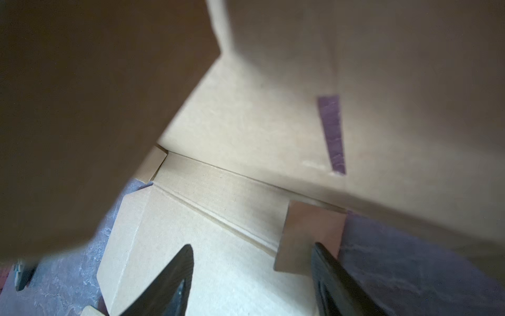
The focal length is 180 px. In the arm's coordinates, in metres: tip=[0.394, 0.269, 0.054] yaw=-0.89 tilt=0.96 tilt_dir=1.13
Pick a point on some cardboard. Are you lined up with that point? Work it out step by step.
Cardboard: at (146, 171)
Going straight down, the gripper lands at: (276, 247)
Offset right in the picture ≈ -0.154 m
Offset up in the picture ≈ 0.069 m
Picture right, in the arm's axes = (cos(yaw), sin(yaw)) = (cos(-0.89), sin(-0.89)) = (0.629, -0.777)
Picture up, in the arm's axes = (-sin(yaw), cos(yaw)) = (0.777, 0.629)
Move = offset right × picture right + offset up × picture up = -0.154 × (0.629, -0.777) + 0.069 × (0.777, 0.629) = (-0.043, 0.163) m
Target = tip + move = (0.394, 0.269) + (-0.043, 0.163) = (0.351, 0.432) m
Distance to move = √((-0.043)² + 0.163²) = 0.169 m
Lined up (within 0.02 m)? 0.169 ≥ 0.02, so no
